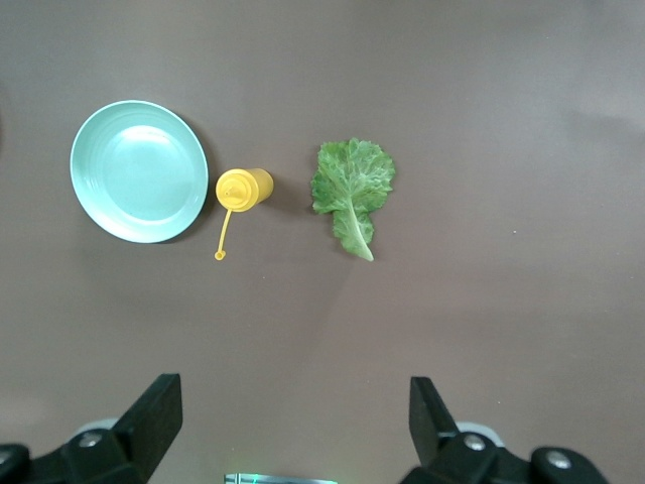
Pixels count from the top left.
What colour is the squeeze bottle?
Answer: Yellow
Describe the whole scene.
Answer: A round turquoise plate, a yellow squeeze bottle and a green lettuce leaf lie in a row on a plain grey-brown surface. Two black gripper fingers reach in from the bottom corners, and part of a shiny, pale teal object shows at the bottom edge between them.
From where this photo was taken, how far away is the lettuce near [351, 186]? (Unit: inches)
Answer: roughly 21.6 inches
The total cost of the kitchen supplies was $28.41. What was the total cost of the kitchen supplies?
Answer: The kitchen supplies cost $28.41 in total.
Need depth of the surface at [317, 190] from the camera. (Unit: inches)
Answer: roughly 22.3 inches
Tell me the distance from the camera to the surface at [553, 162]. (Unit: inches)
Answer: roughly 21.6 inches
